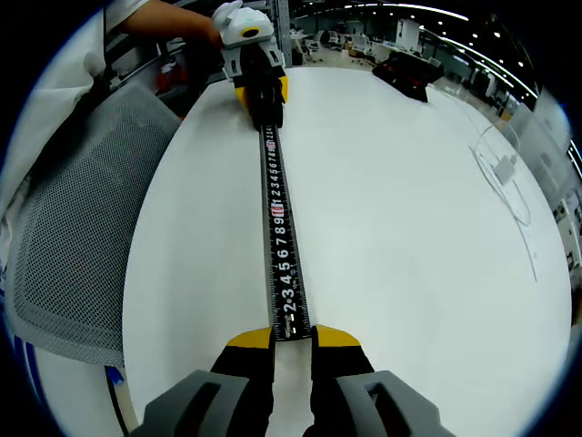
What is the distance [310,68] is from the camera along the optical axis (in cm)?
39.8

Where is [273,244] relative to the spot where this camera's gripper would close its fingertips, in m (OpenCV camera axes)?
(-0.019, -0.052, 0.021)

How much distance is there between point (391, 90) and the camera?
0.33 meters

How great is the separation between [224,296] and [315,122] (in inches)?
9.65

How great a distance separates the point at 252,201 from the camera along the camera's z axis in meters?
0.18

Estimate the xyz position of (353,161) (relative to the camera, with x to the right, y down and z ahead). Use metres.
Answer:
(0.068, -0.080, 0.202)

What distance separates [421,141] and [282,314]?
0.31m

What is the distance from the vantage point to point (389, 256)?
150mm

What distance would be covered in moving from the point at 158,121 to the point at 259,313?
37.8 cm

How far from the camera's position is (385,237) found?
159mm

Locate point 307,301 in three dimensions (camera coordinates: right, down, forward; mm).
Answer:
(11, 52, 136)

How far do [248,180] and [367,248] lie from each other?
5.25 inches

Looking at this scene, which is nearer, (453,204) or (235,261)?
(235,261)

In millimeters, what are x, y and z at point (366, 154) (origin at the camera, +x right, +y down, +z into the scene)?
(89, -94, 209)

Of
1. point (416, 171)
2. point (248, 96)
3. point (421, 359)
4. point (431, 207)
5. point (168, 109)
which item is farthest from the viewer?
point (168, 109)

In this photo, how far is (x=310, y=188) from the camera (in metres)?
0.18

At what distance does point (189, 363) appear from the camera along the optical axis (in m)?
0.11

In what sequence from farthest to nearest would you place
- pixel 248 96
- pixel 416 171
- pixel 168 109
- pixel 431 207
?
pixel 168 109, pixel 248 96, pixel 416 171, pixel 431 207

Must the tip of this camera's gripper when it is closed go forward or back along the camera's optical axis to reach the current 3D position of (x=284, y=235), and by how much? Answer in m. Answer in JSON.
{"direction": "forward", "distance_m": 0.026}

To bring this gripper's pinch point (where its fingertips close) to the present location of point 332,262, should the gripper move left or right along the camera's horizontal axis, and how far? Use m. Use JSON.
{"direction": "right", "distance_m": 0.027}

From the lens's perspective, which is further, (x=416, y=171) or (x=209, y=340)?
(x=416, y=171)

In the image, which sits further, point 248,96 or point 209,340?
point 248,96

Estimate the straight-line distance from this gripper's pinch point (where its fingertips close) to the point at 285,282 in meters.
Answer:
0.03

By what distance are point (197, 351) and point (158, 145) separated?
0.33m

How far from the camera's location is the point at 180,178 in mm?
200

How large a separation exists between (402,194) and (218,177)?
0.20 metres

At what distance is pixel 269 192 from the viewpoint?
17.1 cm
